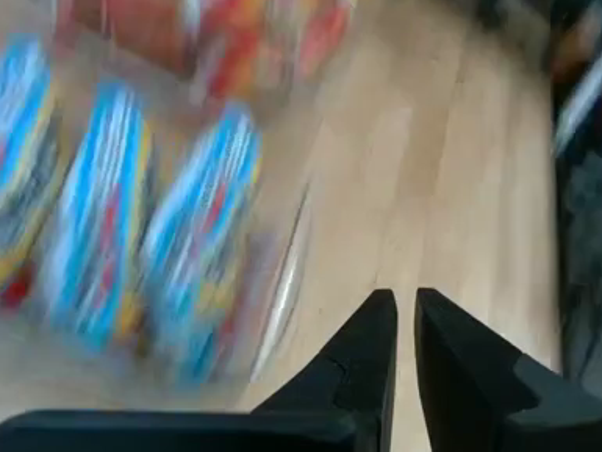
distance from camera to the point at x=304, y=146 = 19 in
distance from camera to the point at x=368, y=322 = 3 in
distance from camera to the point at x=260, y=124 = 18 in
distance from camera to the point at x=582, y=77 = 31 in
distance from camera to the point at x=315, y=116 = 20 in
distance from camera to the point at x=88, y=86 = 16 in
